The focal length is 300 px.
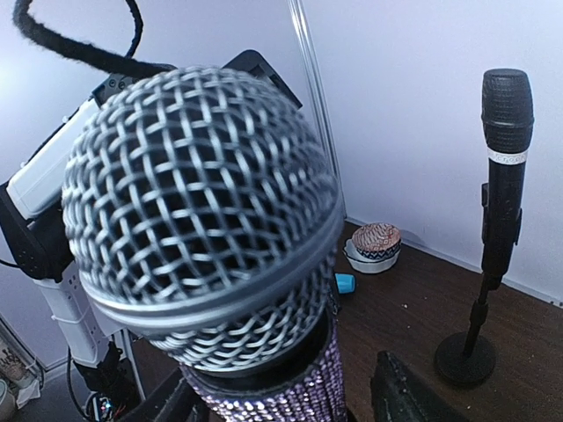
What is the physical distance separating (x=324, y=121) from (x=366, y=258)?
412 millimetres

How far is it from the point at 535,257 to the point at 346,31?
666 millimetres

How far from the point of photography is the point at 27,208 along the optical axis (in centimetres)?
24.8

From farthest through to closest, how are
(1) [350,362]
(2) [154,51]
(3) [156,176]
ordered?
1. (2) [154,51]
2. (1) [350,362]
3. (3) [156,176]

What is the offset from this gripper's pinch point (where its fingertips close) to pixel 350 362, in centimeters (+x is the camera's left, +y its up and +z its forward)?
(-11.2, -21.5, 37.6)

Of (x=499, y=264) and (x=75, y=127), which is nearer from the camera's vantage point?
(x=75, y=127)

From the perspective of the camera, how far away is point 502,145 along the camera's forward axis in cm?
18.4

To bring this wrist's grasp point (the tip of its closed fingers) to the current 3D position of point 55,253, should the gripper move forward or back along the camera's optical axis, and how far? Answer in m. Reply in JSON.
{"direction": "forward", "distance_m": 0.197}

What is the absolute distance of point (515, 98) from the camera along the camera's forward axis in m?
0.160

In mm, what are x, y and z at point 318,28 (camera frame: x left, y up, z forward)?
(-86, 483, 697)

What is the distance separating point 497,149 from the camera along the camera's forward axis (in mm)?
190

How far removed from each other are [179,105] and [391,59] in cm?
66.1

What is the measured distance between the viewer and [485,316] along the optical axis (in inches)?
13.04

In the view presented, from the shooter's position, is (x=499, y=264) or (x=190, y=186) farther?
(x=499, y=264)

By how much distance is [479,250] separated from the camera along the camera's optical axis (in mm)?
576

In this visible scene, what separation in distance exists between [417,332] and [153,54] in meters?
0.779

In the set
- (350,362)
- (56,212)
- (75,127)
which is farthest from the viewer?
(350,362)

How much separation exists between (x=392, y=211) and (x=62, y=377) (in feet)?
3.200

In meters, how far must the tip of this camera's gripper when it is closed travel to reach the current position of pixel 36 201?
0.323

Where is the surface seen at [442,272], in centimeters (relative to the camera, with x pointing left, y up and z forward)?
(-35.2, -14.4, 60.1)

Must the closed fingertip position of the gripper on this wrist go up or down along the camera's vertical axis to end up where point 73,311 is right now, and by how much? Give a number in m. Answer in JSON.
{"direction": "down", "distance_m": 0.092}

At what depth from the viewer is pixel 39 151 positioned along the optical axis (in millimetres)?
231

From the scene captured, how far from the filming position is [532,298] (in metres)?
0.444

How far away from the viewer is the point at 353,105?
2.390 ft

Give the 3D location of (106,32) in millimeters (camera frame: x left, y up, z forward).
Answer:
(378, 373, 475)

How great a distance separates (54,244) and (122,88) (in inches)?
8.81

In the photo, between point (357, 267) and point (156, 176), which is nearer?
point (156, 176)
